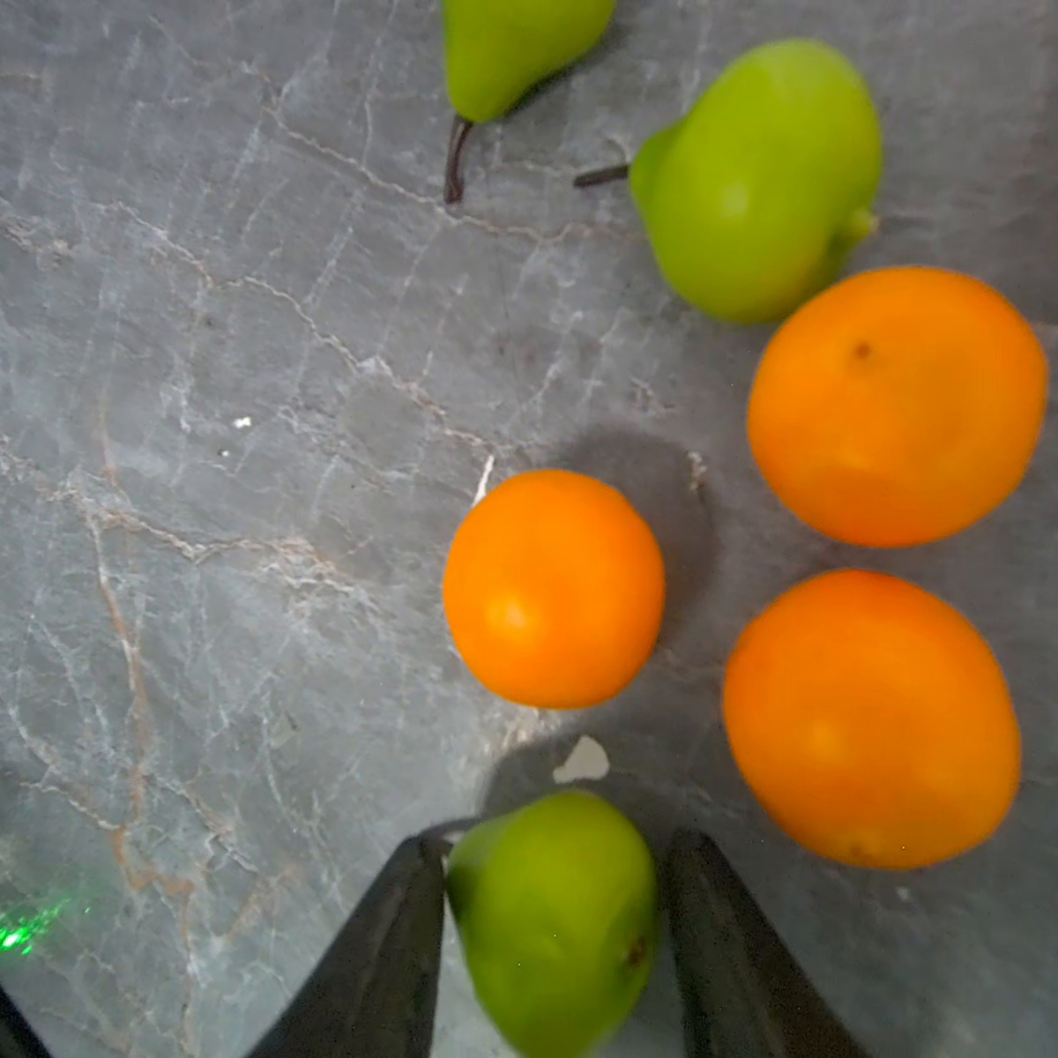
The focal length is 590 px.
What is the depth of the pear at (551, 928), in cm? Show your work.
Actual size ≈ 2.8 cm
Opposite edges: (463, 952), (659, 901)
Size in the image = √((659 - 463)² + (952 - 901)²) = 203 px
Distance = focal length · actual size / size in the image = 590 · 2.8 / 203 = 8.1 cm
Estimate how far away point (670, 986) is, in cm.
9.7
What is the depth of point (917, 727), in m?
0.062
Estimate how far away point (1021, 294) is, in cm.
8.5
